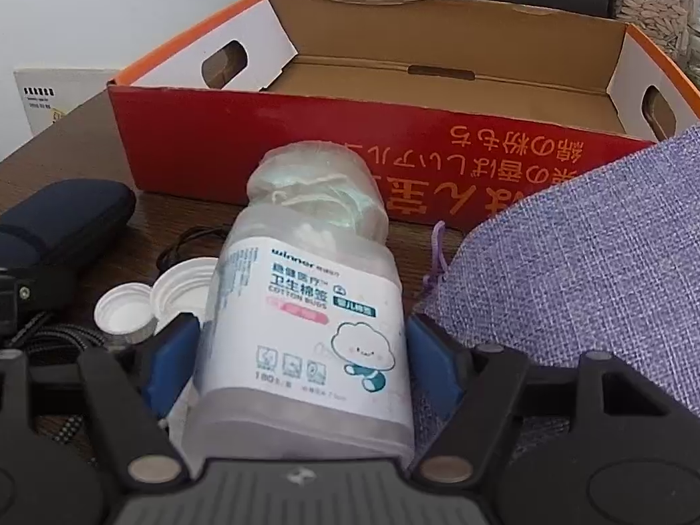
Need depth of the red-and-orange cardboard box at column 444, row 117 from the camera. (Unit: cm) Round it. Somewhere near 20 centimeters.
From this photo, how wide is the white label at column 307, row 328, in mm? Maybe 51 millimeters.
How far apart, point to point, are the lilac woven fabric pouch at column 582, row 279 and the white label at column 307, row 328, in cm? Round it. ~8 centimeters
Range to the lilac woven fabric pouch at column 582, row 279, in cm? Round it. I'd say 13 centimeters.
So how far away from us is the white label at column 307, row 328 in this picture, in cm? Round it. About 12 centimeters.
